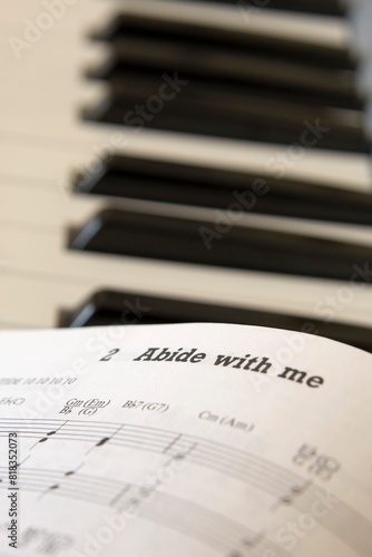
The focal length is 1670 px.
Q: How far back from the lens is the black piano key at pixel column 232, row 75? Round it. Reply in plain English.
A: It's about 57 cm away.
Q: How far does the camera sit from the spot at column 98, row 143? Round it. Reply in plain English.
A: Close to 53 cm.
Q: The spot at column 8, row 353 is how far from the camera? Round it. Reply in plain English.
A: I'd say 42 cm.
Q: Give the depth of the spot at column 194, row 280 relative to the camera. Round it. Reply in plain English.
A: About 48 cm from the camera.
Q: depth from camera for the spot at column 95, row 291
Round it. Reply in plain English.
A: Somewhere near 47 cm.
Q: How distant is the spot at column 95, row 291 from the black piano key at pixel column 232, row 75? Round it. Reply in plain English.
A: Roughly 13 cm.
